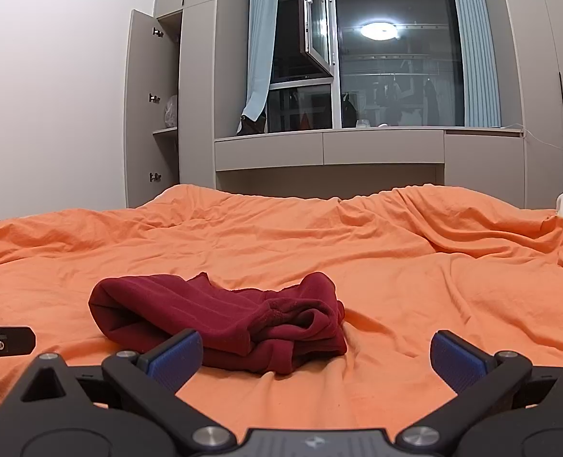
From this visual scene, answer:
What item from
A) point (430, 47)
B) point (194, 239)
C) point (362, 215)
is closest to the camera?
point (362, 215)

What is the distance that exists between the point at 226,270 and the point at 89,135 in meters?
1.653

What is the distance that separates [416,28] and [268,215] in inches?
88.78

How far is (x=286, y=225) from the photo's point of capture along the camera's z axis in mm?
1145

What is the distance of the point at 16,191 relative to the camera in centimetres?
143.5

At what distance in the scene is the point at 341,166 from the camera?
206.4 cm

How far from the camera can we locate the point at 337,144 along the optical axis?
6.356 ft

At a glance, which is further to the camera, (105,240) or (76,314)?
(105,240)

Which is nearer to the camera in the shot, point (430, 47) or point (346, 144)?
point (346, 144)

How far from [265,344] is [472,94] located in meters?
2.362

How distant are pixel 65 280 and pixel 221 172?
5.290ft

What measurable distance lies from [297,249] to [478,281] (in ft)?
1.608

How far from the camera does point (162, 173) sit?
247.6cm

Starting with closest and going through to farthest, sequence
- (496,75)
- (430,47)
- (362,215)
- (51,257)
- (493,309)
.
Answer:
(493,309) < (51,257) < (362,215) < (496,75) < (430,47)

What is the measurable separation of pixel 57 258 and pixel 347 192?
1651mm

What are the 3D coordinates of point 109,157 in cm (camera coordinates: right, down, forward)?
(-108.5, -45.0, 203.2)

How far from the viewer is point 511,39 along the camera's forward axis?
1535 millimetres

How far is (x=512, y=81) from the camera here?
65.44 inches

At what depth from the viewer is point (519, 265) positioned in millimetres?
587

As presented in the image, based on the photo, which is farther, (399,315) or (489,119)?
(489,119)

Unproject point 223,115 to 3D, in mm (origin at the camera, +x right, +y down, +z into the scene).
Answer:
(-388, -744, 2262)

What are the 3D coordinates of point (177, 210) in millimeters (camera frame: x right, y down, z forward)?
(-427, -75, 1421)

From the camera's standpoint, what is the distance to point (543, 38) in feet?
4.676
